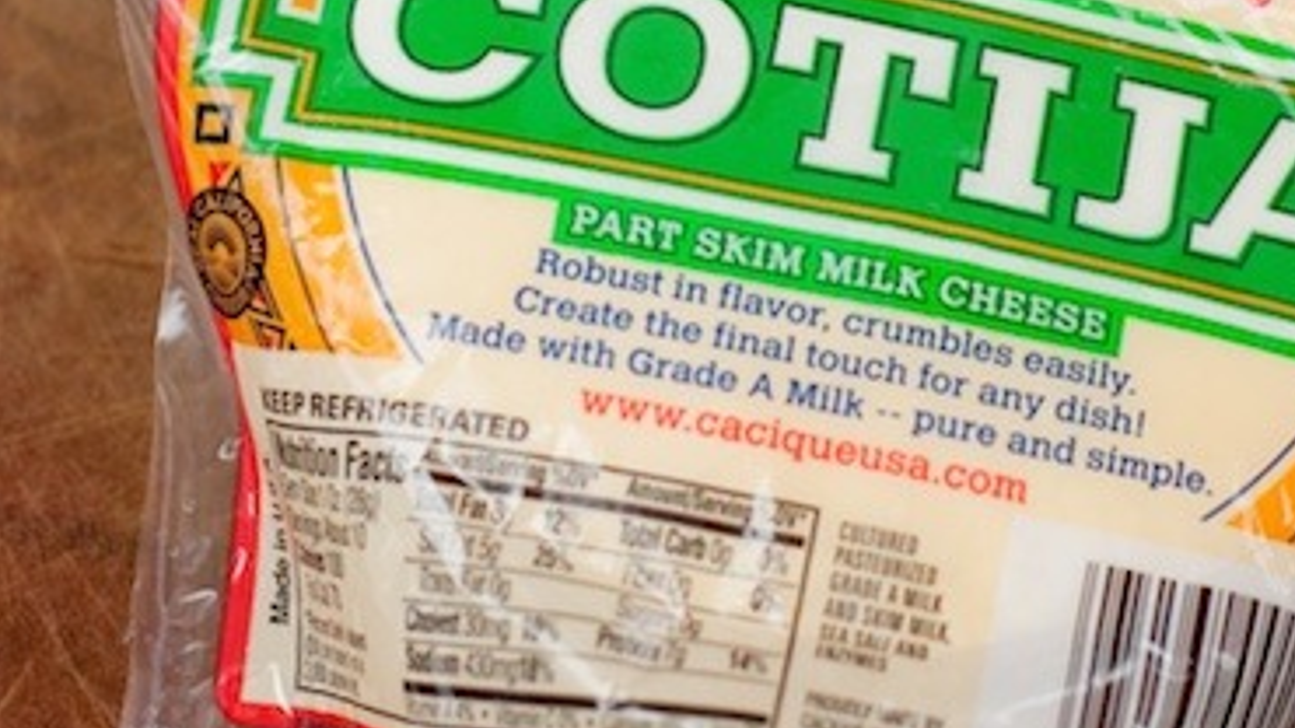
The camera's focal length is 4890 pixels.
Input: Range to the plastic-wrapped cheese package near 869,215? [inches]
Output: Maybe 15.5 in.
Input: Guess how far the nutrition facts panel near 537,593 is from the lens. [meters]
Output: I'd estimate 0.389 m.
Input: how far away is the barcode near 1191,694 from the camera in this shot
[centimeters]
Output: It's about 38.8 cm away.
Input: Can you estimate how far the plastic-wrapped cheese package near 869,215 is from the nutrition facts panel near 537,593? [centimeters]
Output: Close to 4.0 cm.
